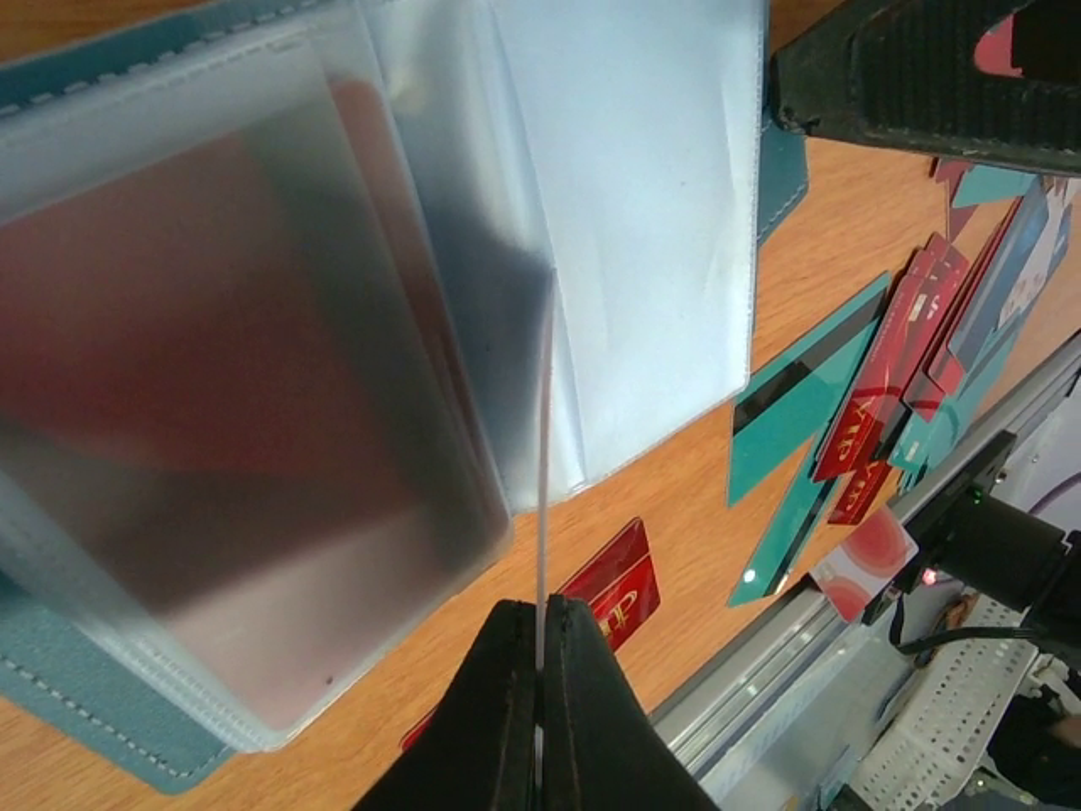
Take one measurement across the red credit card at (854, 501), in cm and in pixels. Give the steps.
True span ≈ 3.6 cm
Edge pixels: (840, 525), (879, 462)
Apparent span = √((879 - 840)² + (525 - 462)²) = 74 px
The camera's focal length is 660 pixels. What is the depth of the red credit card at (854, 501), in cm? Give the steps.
Distance from the camera = focal length × true span / apparent span = 660 × 3.6 / 74 = 32.1 cm
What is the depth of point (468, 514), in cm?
11.7
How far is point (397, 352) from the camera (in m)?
0.09
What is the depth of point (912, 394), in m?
0.29
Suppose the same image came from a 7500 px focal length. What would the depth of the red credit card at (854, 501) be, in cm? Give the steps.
Distance from the camera = focal length × true span / apparent span = 7500 × 3.6 / 74 = 364.9 cm
